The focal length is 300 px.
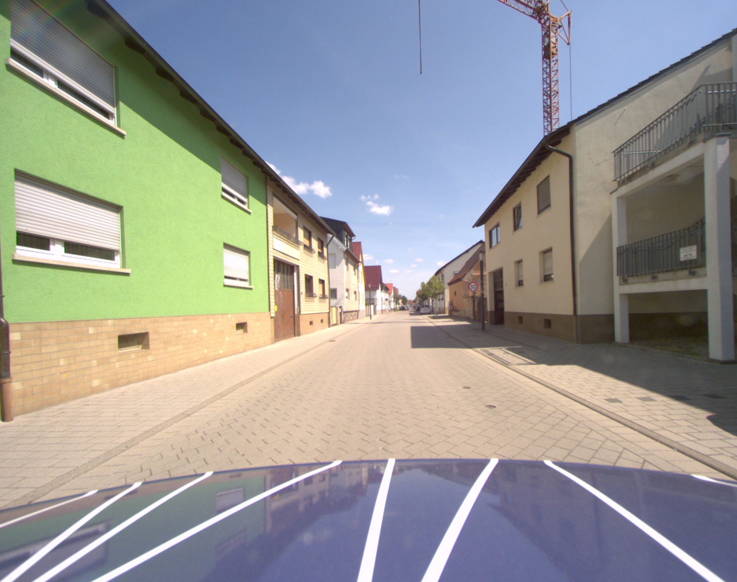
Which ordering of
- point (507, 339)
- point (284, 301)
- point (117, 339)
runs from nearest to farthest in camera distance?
point (117, 339) → point (507, 339) → point (284, 301)

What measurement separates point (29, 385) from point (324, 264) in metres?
17.7

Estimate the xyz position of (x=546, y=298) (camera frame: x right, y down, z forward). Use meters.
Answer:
(7.30, 0.30, 11.80)

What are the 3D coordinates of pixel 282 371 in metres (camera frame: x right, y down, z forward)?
(-2.33, 2.26, 8.56)

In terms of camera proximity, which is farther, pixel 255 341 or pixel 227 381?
pixel 255 341

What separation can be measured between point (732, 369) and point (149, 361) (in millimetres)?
12315

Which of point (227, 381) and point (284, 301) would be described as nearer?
point (227, 381)

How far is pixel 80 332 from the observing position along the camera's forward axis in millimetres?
5798

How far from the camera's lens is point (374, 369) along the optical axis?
798cm

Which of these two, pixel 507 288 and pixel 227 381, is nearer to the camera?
pixel 227 381

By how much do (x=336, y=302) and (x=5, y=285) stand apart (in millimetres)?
24235

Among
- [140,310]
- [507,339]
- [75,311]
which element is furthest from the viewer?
[507,339]

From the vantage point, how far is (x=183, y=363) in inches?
323

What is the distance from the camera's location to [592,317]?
9.28 metres

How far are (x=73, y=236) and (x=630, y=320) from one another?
14.2m

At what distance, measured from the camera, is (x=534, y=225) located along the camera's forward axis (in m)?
12.8

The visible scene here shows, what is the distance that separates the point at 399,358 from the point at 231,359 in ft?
18.4

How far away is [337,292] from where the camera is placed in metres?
29.3

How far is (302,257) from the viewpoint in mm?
17866

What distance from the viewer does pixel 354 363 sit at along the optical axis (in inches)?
356

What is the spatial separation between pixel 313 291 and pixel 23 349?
14701 millimetres

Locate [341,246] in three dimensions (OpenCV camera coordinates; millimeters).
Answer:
(-2380, -4071, 29000)

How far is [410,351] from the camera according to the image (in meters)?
10.3
